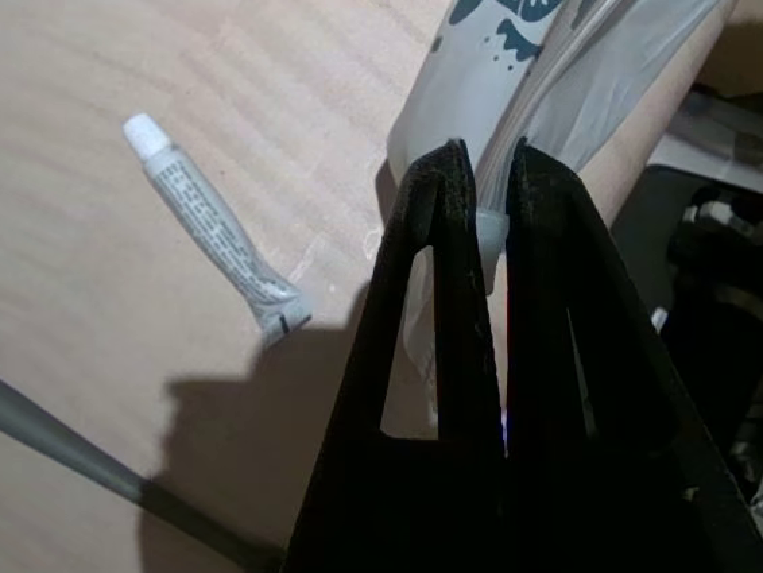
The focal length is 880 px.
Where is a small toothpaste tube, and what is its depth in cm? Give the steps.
Pixel: (275, 297)
Endpoints: (138, 114), (292, 330)
Size in the image = √((292 − 138)² + (330 − 114)²) = 265 px
Physical size ≈ 7.3 cm
Depth = focal length × physical size ÷ size in the image = 880 × 7.3 ÷ 265 = 24.2 cm
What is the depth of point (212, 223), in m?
0.239
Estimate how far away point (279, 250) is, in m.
0.249
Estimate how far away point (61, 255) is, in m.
0.242
